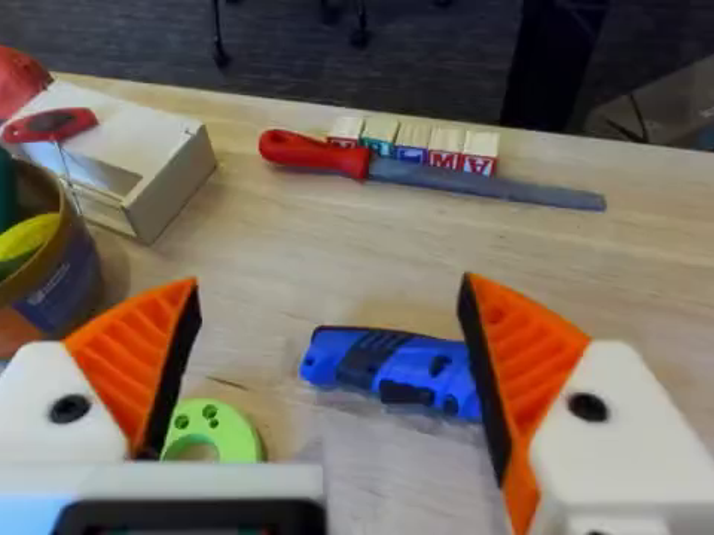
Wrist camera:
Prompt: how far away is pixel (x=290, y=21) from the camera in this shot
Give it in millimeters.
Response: 2295

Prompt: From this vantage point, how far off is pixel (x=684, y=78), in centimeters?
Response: 173

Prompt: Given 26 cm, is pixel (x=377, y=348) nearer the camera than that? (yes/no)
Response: No.

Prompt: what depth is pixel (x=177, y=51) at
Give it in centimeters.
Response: 220

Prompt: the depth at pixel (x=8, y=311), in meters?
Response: 0.34

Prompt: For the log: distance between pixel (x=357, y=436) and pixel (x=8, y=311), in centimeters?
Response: 25

